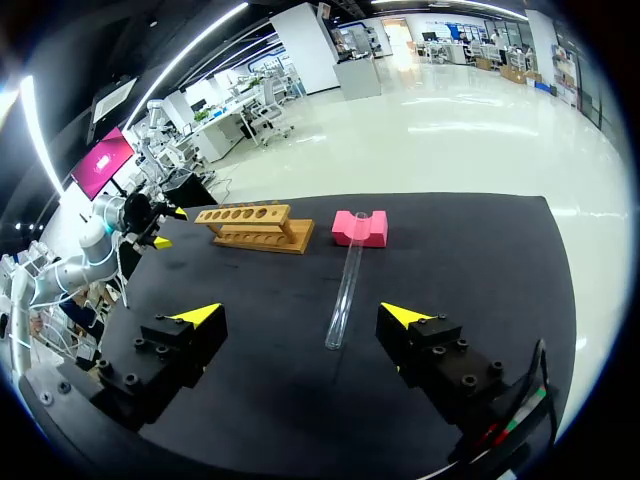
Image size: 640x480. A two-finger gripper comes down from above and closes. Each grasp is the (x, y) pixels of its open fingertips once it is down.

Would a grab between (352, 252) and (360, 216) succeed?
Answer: Yes

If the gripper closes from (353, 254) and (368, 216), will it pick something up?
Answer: Yes

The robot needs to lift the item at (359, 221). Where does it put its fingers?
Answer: [[358, 254], [367, 216]]

